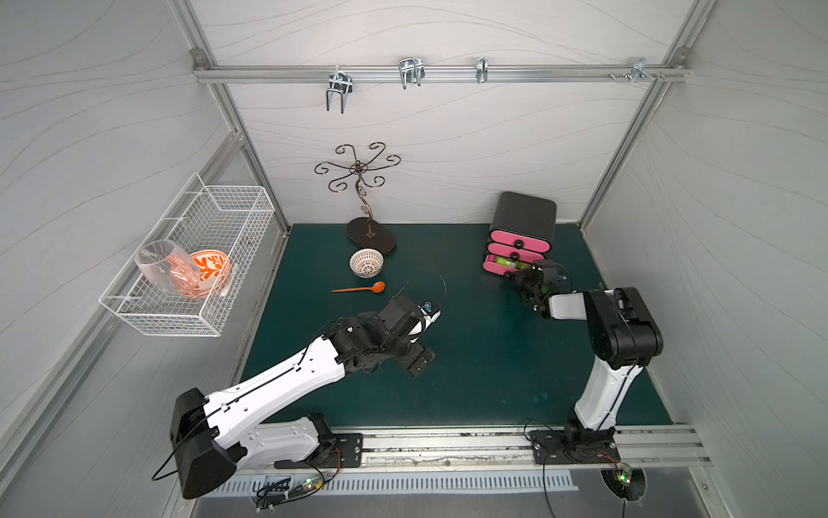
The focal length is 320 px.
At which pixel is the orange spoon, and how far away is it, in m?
(379, 287), 1.045 m
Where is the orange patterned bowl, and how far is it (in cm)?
(215, 267), 68.6 cm
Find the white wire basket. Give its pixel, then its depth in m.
(185, 277), 0.561 m
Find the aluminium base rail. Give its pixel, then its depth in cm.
(450, 448), 76.8 cm
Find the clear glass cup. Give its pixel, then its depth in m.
(178, 275), 0.560 m
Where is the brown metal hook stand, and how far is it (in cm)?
(364, 233), 119.4 cm
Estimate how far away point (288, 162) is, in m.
1.04
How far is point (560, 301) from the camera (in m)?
0.72
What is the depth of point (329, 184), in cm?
89.1
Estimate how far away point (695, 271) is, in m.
0.77
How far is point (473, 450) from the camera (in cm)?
76.8
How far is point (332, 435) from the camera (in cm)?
67.0
